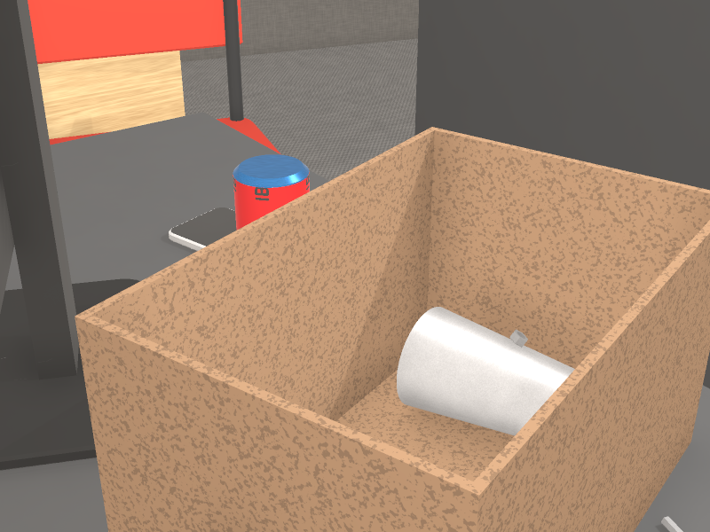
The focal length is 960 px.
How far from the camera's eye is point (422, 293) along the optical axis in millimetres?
682

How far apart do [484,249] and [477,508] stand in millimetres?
340

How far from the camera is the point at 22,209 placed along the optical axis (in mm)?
600

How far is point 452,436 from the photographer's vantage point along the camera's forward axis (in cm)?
61.4

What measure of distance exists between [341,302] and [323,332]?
0.073ft

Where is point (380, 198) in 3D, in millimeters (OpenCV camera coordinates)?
(16, -42, 598)

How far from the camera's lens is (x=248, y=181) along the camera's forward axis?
654mm

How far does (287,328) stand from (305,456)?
0.633 feet

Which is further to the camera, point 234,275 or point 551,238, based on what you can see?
point 551,238

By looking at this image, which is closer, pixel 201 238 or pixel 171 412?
pixel 171 412

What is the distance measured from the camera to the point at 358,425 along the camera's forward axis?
62.5cm

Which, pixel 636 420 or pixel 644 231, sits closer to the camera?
pixel 636 420

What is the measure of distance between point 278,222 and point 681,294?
210 millimetres

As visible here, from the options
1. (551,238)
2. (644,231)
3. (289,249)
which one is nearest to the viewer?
(289,249)

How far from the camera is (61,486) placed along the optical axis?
57.6 centimetres

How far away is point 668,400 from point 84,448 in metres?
0.346

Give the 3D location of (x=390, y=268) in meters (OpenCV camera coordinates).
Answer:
(0.024, 0.001, 0.633)

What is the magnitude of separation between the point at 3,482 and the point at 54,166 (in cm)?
52.0

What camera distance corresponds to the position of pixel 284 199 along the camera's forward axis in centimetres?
65.6

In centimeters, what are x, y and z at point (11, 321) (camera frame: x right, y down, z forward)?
(-25.8, 4.2, 72.6)

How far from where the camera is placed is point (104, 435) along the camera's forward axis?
1.460ft

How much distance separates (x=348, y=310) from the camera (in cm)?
60.3

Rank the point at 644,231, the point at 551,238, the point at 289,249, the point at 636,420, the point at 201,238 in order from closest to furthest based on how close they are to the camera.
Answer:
the point at 636,420
the point at 289,249
the point at 644,231
the point at 551,238
the point at 201,238
